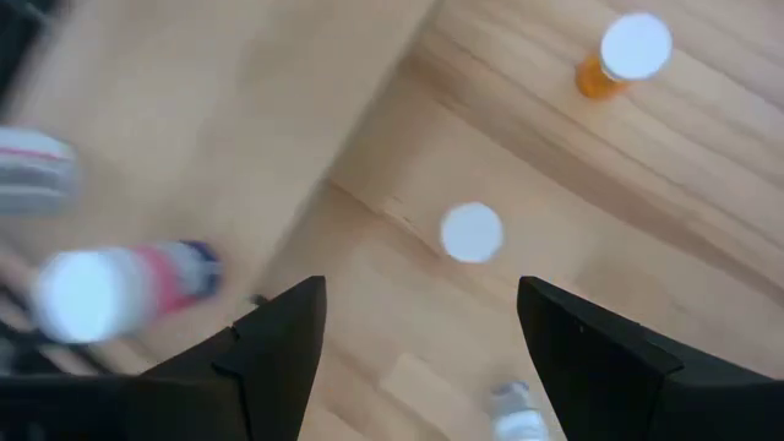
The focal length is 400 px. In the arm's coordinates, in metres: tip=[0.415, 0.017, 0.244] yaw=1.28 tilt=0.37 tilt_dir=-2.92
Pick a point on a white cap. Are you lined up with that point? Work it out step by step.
White cap: pixel (638, 38)
Spot straight below the gripper: (451, 240)
Gap right in the picture ≈ 0.127 m
Gap up in the picture ≈ 0.141 m
Picture right, in the arm's axes = (cos(yaw), sin(yaw)) = (cos(1.28), sin(1.28)) = (0.287, 0.958)
Picture up, in the arm's axes = (-sin(yaw), cos(yaw)) = (-0.958, 0.287)
Move = gap right * picture right + gap up * picture up = 0.127 * (0.287, 0.958) + 0.141 * (-0.958, 0.287) = (-0.099, 0.162) m
Target = tip + move = (0.415, 0.017) + (-0.099, 0.162) = (0.316, 0.179) m
Length of the move = sqrt((-0.099)^2 + 0.162^2) = 0.190 m
Lined up (within 0.02 m)? 0.190 >= 0.02, so no
